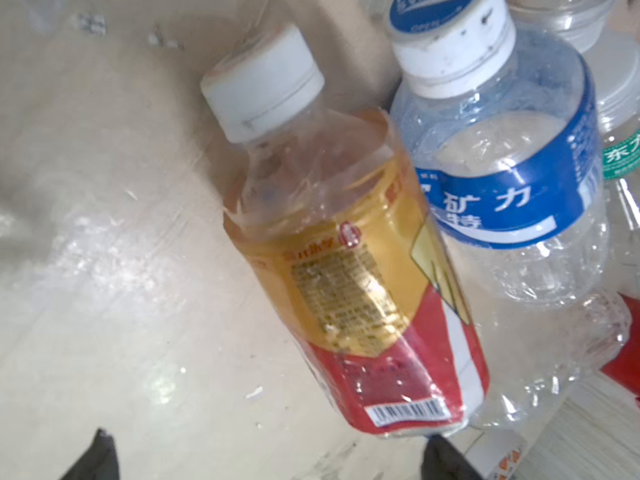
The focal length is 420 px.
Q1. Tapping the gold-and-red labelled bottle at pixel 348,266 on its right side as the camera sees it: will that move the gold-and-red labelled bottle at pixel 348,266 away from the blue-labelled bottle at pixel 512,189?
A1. yes

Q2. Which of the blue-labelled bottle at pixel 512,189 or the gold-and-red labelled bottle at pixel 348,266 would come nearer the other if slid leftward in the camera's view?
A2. the blue-labelled bottle

